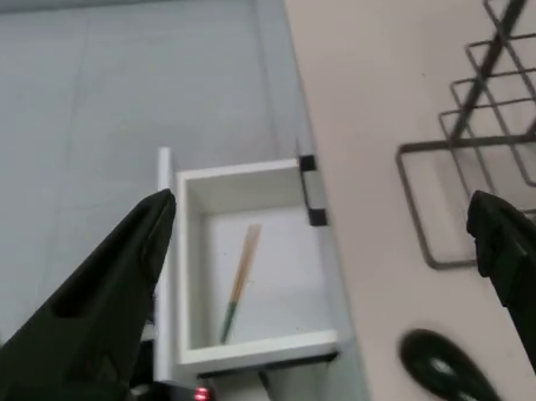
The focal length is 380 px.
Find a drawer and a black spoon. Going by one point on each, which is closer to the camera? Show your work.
Drawer: at (232, 198), depth: about 72.5 cm
Black spoon: at (438, 365), depth: about 24.8 cm
Comparison: 24.8 < 72.5
Answer: black spoon
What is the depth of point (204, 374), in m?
0.630
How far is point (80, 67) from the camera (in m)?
1.445
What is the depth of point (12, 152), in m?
1.286
